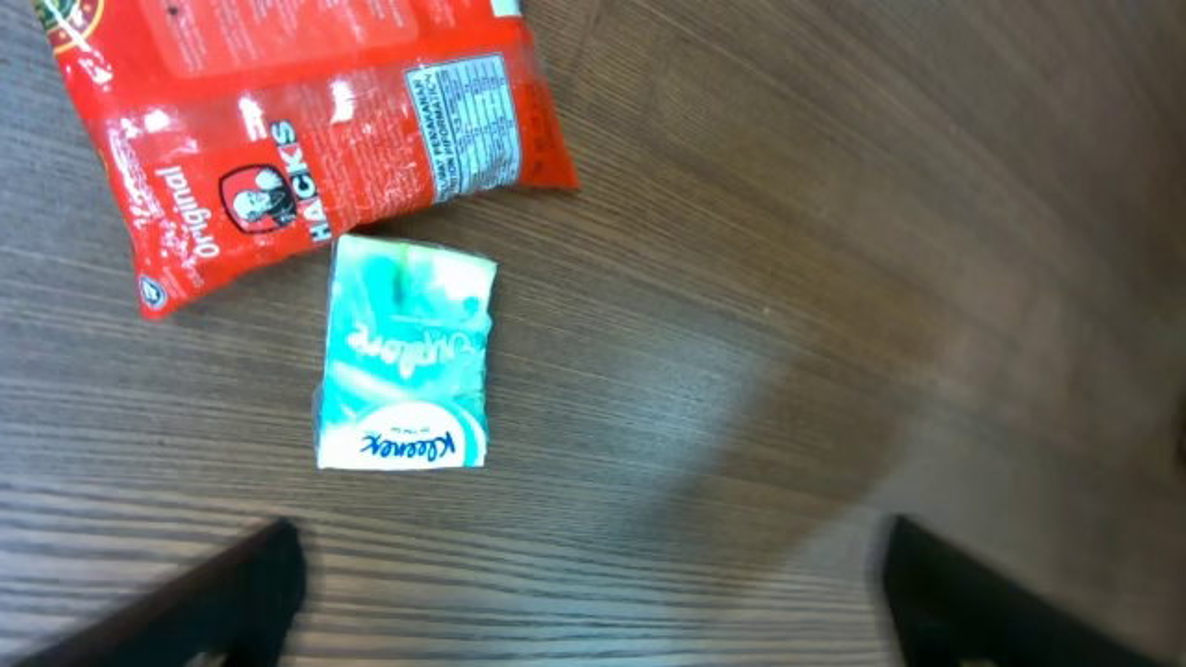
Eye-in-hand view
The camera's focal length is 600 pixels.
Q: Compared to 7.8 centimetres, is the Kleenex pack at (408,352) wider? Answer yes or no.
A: No.
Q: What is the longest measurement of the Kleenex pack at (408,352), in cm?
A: 7.1 centimetres.
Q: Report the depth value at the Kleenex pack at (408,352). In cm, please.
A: 18.8 centimetres.
